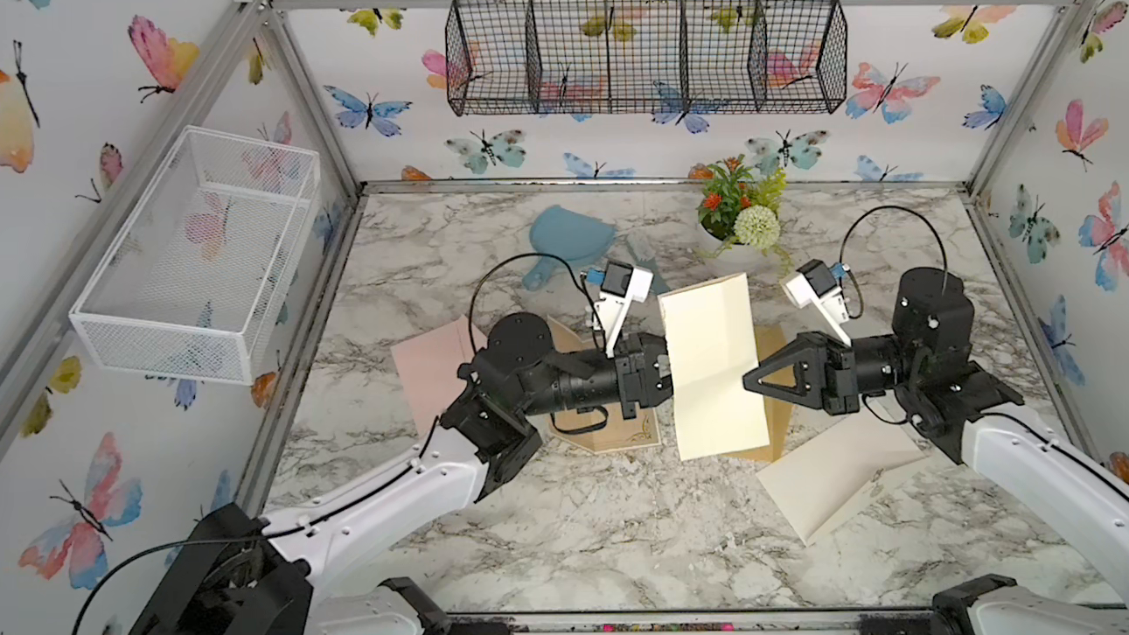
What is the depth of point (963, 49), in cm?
104.3
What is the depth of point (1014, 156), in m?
1.182
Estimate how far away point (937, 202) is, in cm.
121.8
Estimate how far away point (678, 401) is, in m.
0.662
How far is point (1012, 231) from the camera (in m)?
1.180
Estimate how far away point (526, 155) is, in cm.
123.2
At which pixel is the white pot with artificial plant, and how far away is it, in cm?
(739, 214), 98.0 cm
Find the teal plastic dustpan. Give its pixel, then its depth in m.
(561, 234), 1.166 m
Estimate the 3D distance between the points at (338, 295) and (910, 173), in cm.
106.2
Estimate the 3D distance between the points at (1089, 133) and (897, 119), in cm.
28.8
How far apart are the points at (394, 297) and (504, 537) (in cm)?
43.8
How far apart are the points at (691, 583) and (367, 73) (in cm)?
89.7
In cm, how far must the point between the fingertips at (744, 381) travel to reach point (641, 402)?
11.2
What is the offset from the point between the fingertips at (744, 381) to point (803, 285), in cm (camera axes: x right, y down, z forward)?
5.5, -10.0, -2.0
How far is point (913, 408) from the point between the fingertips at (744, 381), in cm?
16.1
